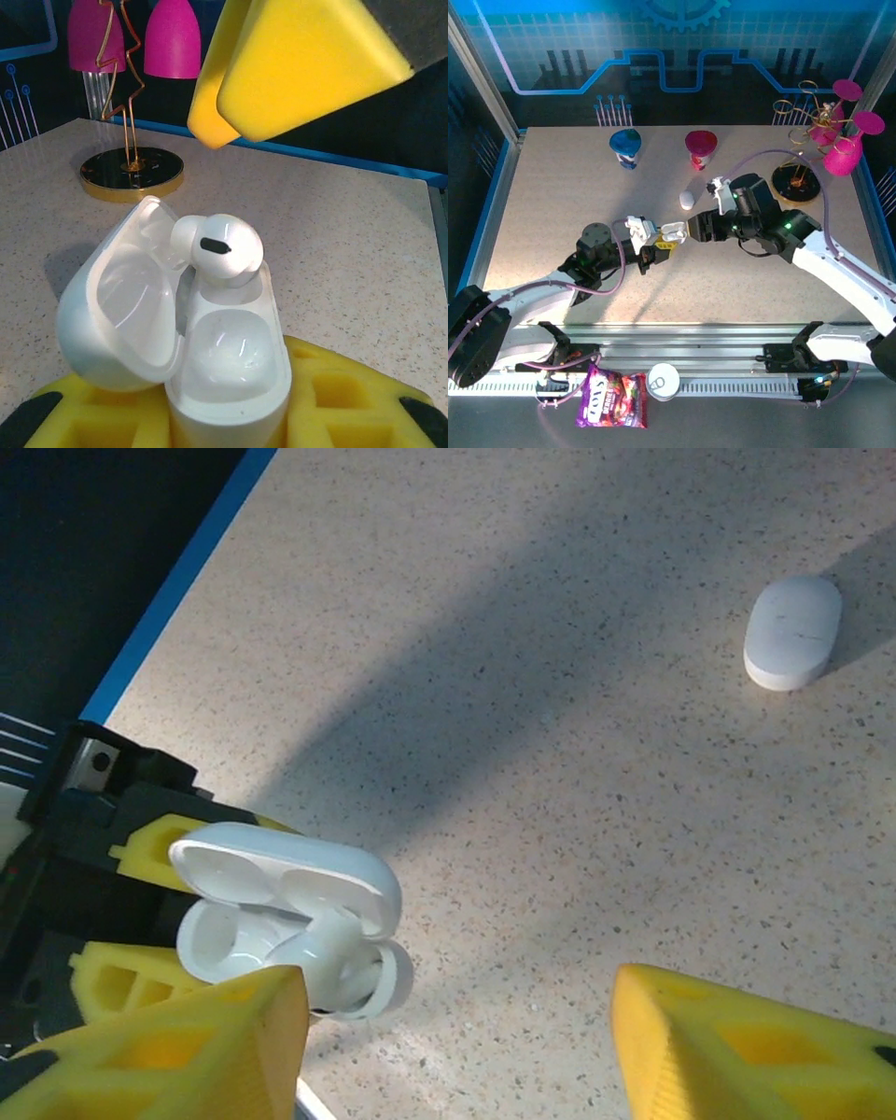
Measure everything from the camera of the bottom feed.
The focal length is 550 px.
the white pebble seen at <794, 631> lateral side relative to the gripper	Right
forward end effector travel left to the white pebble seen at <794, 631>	21.6 cm
